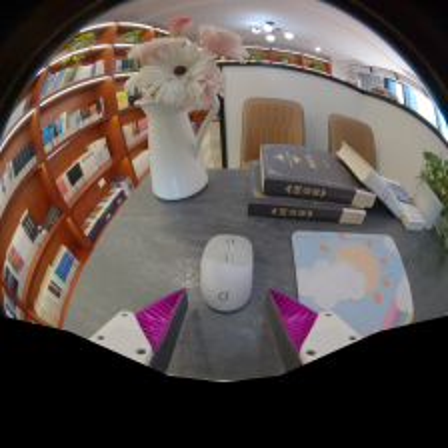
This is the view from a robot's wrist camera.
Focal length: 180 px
What's the grasp width for the small pale mouse near [227, 261]? In millimetres, please. Reply in plain English. Answer: Close to 57 mm.
